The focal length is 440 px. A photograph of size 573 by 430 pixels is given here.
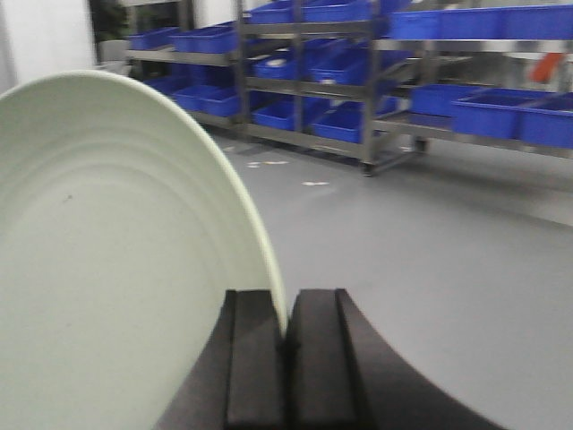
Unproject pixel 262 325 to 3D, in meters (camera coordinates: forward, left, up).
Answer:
(0.102, 0.005, -0.029)

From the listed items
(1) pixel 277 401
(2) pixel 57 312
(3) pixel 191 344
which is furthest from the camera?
(2) pixel 57 312

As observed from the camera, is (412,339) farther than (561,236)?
No

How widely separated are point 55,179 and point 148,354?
8.2 centimetres

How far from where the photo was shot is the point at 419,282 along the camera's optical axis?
1762mm

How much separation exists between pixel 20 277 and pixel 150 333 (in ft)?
0.232

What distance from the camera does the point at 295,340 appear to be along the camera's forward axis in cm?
9.9

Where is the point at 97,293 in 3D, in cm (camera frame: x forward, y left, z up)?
(17.9, 7.6, -3.7)

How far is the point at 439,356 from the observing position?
1.498 meters

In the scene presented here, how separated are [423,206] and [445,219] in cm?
15.8

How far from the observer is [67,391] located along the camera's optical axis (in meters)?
0.181

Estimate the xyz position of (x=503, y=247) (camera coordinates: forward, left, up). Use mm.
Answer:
(2048, -998, -218)

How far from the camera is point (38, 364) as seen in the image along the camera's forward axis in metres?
0.187

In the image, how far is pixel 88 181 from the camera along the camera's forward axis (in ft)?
0.587

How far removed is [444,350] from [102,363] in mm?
1524

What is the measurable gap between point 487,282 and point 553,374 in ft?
1.298

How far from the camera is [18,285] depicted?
192 millimetres

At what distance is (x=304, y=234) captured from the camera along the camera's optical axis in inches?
91.87

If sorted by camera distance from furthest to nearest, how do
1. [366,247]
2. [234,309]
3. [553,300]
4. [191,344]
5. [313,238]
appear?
[313,238], [366,247], [553,300], [191,344], [234,309]

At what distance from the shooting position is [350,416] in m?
0.078

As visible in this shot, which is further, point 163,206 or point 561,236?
point 561,236

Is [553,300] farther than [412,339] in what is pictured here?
Yes

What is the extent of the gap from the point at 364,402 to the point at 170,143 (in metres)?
0.110
